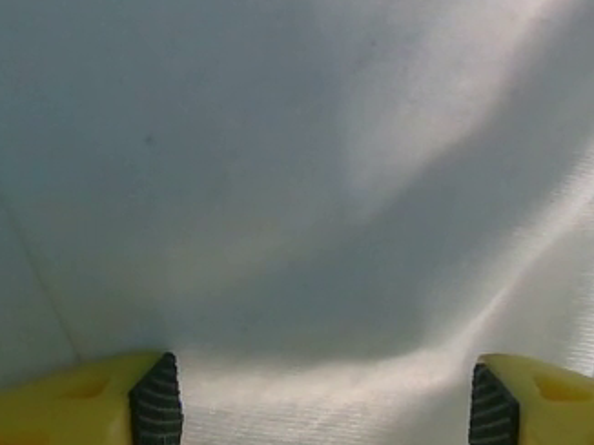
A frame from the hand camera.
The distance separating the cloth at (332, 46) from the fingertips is 0.048 meters.
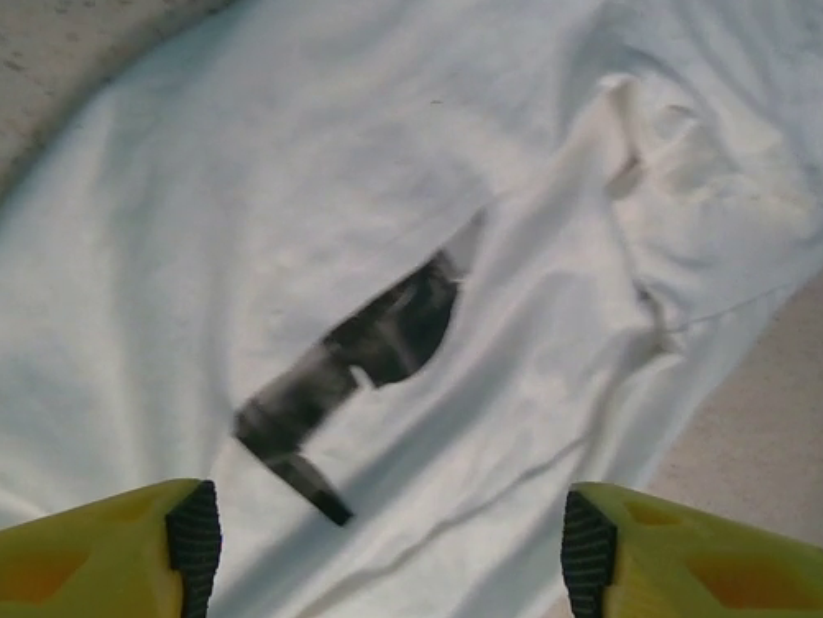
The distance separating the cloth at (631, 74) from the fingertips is 0.261 meters.
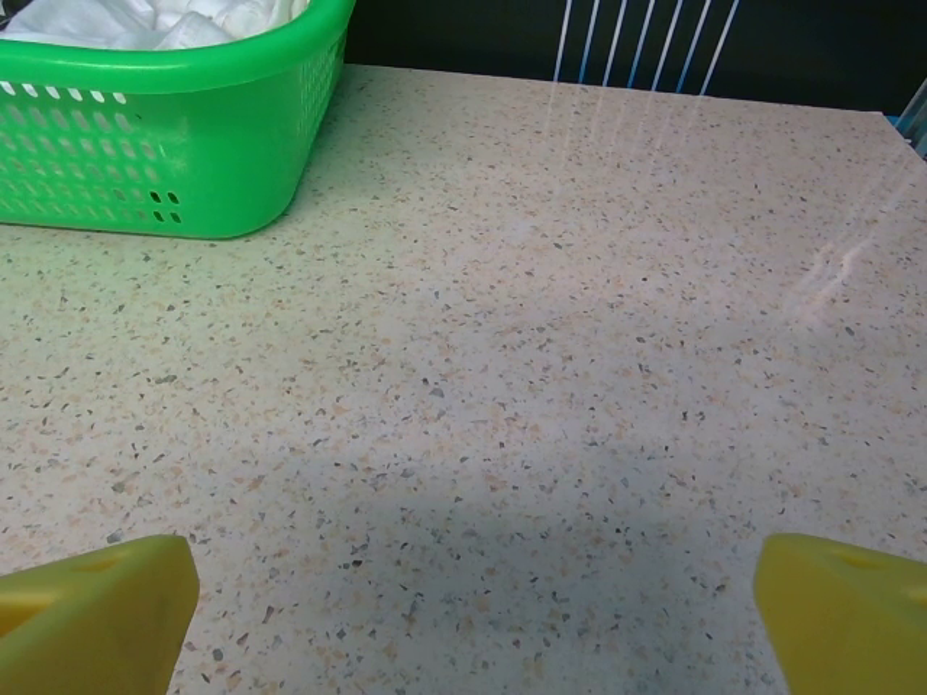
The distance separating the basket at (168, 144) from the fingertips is 0.195 meters.
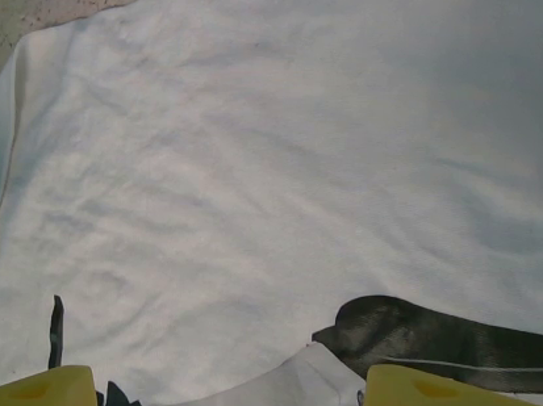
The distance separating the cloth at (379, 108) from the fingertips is 0.120 meters.
